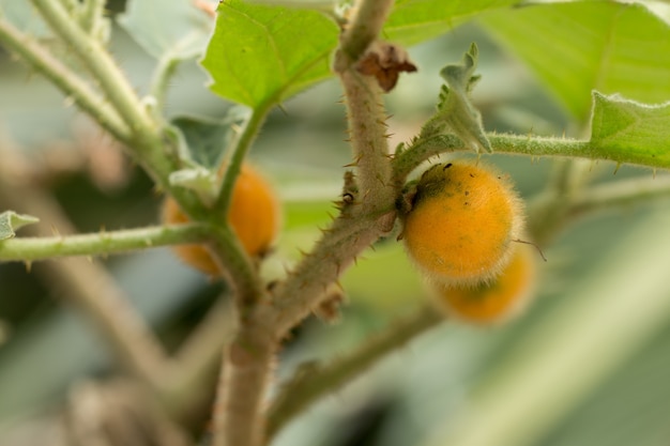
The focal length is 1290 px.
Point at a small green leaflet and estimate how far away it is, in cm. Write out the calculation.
Position in the image: (458, 106)
Edge pixels: (458, 137), (472, 44)
Size in pixels = √((472 − 458)² + (137 − 44)²) = 94 px
Actual size ≈ 1.8 cm
Distance = focal length × actual size / size in pixels = 1290 × 1.8 / 94 = 24.7 cm
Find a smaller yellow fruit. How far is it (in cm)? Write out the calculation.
Position in the image: (462, 223)
Edge pixels: (441, 280), (484, 166)
Size in pixels = √((484 − 441)² + (280 − 166)²) = 122 px
Actual size ≈ 2.5 cm
Distance = focal length × actual size / size in pixels = 1290 × 2.5 / 122 = 26.4 cm
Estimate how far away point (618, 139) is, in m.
0.275
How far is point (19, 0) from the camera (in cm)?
35.8
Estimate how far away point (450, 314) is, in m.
0.373
